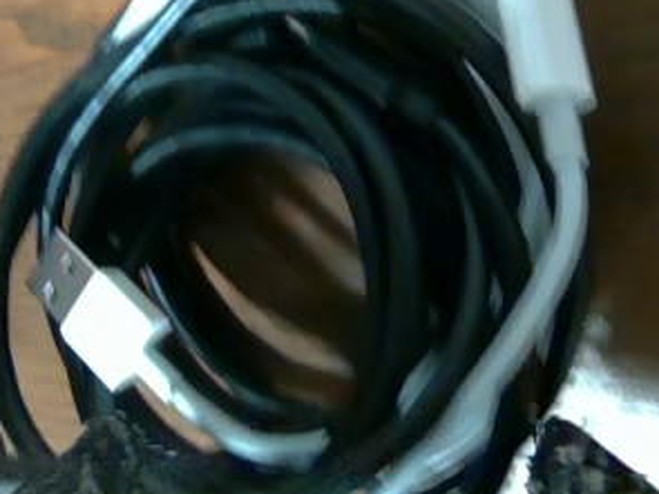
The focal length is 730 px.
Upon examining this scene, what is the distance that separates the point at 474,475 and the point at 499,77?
0.055m

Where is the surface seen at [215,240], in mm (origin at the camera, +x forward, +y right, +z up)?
(151, -24, 1)

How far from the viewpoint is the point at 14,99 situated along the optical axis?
18.0 cm

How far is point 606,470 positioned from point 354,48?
0.065m

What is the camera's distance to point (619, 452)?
115 millimetres

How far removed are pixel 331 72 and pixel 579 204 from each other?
4.0cm

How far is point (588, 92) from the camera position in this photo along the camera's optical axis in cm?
8.8

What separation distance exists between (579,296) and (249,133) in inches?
2.19

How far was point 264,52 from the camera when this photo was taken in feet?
0.363

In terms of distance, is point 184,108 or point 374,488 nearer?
point 374,488

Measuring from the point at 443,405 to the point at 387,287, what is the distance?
0.058 feet

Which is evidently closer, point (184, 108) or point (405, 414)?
point (405, 414)

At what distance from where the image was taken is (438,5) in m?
0.100

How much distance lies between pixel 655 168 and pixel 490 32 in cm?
3.1

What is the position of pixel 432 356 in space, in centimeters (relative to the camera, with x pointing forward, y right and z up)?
(10.3, 1.4, -1.5)

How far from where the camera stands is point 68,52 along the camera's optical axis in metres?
0.166

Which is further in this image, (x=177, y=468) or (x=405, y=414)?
(x=177, y=468)

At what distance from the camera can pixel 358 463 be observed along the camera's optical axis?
0.099m

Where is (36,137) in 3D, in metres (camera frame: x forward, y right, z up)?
(0.126, -0.052, 0.019)

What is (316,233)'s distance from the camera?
0.138 metres

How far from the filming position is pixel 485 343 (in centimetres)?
9.7
